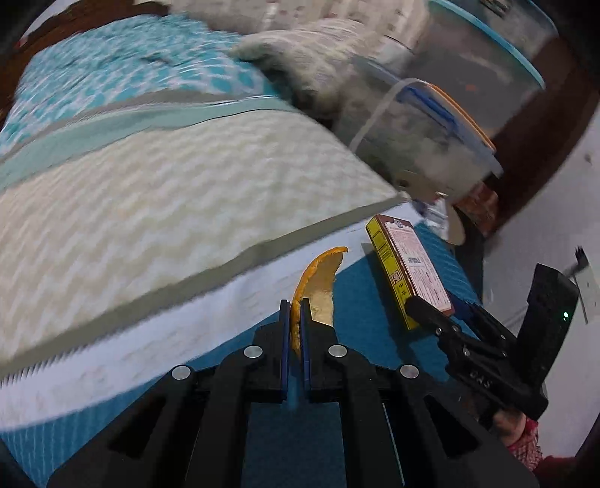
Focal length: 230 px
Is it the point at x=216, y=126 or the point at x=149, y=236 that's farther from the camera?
point at x=216, y=126
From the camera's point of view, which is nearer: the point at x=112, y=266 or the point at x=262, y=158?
point at x=112, y=266
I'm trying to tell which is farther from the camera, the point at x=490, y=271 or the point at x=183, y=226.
point at x=490, y=271
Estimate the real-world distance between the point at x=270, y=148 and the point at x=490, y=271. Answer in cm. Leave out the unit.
118.0
